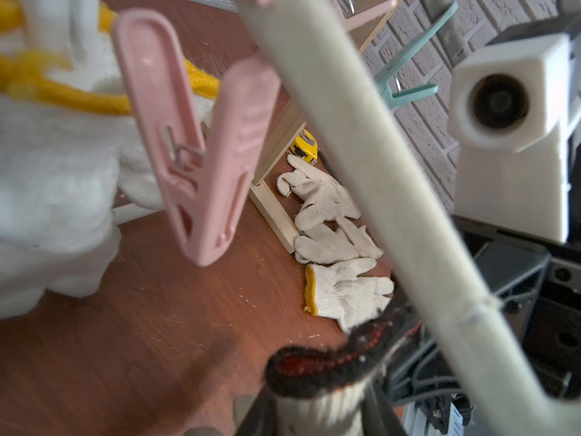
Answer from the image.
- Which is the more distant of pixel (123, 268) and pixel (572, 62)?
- Pixel (123, 268)
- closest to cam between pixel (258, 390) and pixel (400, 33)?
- Pixel (258, 390)
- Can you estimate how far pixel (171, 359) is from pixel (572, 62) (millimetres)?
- 311 mm
